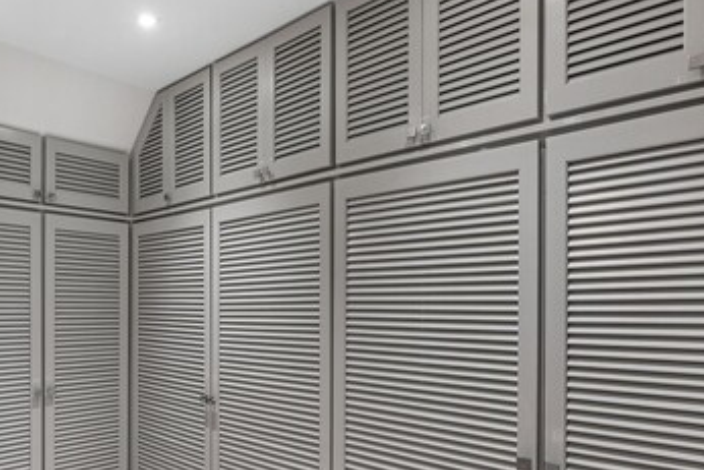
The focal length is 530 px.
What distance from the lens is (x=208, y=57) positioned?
2.61m

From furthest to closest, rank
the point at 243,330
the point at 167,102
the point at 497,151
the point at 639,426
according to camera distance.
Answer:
the point at 167,102
the point at 243,330
the point at 497,151
the point at 639,426

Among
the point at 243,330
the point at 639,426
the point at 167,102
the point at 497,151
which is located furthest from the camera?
the point at 167,102

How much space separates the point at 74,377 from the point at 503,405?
2.14 m

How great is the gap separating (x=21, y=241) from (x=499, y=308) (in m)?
2.20

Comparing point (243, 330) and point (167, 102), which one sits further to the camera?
point (167, 102)

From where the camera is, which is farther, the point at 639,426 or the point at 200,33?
the point at 200,33

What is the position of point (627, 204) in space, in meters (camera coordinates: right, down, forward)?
(0.69, -0.06, 1.55)

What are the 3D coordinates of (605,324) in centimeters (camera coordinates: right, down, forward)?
(66, 25, 153)

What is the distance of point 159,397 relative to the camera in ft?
8.66

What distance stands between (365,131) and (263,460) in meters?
1.43

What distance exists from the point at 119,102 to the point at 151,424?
69.6 inches

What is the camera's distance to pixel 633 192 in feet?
5.08

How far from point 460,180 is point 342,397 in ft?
2.91

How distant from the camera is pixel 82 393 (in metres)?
2.56

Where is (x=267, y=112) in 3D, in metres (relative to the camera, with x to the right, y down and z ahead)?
(-0.39, -0.51, 2.36)

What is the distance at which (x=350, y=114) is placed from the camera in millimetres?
2098

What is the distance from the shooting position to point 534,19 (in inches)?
68.7

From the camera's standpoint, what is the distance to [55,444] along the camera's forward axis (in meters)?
2.40

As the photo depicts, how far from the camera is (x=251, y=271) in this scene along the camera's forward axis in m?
2.32

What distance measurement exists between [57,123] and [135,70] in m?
0.48

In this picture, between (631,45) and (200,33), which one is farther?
(200,33)

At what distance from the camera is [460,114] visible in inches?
72.3
